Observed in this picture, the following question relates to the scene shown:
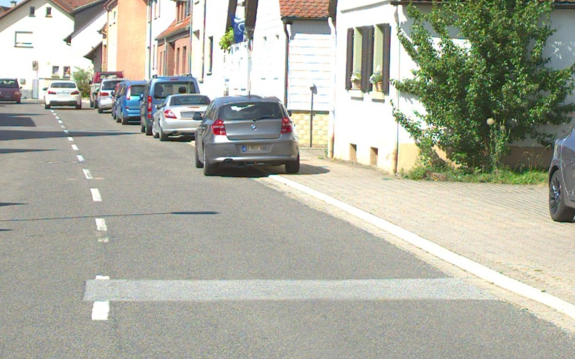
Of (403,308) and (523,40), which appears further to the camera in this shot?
(523,40)

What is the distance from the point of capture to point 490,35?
2894 cm

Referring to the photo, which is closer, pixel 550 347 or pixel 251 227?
pixel 550 347

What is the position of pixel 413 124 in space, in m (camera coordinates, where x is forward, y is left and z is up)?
(30.96, -2.27, 0.98)

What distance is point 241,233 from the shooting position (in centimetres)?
1878

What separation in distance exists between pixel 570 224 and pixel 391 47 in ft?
45.2

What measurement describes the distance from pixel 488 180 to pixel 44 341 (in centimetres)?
1890

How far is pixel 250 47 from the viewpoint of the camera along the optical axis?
187 feet

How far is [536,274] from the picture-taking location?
48.6ft

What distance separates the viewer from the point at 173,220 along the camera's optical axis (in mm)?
20705

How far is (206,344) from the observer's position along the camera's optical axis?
1080 centimetres

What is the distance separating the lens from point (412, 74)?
3093cm

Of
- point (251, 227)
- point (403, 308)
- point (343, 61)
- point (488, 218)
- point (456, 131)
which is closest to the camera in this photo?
point (403, 308)

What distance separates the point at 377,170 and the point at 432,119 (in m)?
1.62

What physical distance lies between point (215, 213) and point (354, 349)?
1133 cm

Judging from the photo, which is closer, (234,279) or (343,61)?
(234,279)

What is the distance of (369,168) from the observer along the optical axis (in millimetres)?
32372

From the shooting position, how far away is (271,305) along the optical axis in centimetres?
1300

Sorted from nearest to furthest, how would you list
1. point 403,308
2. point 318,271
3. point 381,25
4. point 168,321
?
point 168,321, point 403,308, point 318,271, point 381,25

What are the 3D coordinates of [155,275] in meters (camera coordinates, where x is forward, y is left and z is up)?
(14.91, 1.14, -0.83)

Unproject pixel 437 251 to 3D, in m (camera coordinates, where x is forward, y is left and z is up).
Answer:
(17.17, -1.49, -0.71)

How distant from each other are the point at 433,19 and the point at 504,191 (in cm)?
495

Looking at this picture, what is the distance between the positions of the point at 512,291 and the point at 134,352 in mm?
4431
